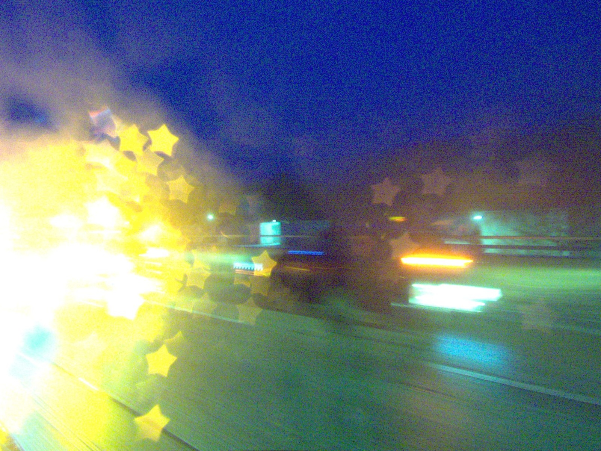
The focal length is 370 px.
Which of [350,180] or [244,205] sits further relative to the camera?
[244,205]

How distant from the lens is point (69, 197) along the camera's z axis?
84.4 feet

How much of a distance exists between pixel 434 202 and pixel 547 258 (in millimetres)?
33487

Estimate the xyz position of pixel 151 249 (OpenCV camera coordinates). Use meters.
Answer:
(-2.54, 0.40, 6.23)

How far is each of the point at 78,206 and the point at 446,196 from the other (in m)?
35.5

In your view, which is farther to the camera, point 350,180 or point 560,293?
point 350,180

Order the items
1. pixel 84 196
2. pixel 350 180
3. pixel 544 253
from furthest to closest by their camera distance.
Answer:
pixel 350 180
pixel 84 196
pixel 544 253

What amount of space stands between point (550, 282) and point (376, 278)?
3141mm

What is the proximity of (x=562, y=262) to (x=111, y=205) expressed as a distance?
96.0ft

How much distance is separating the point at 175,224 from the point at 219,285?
6749cm

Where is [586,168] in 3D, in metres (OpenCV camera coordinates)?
(21.75, -4.21, 30.10)

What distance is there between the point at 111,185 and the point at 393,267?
1123 inches

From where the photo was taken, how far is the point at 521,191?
45474 millimetres

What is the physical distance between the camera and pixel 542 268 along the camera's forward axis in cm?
635

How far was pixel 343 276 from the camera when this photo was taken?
18.4 ft

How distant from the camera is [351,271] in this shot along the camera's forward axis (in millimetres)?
5527

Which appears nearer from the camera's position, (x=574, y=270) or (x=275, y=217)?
(x=574, y=270)

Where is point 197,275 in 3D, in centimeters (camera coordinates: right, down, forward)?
(-324, 153, 1160)

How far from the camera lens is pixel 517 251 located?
23.4 ft

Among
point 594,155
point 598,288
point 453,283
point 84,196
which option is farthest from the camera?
point 594,155

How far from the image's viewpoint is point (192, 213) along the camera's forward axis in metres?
73.4

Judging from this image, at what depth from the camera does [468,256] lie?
474 centimetres

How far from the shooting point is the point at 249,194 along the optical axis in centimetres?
6486
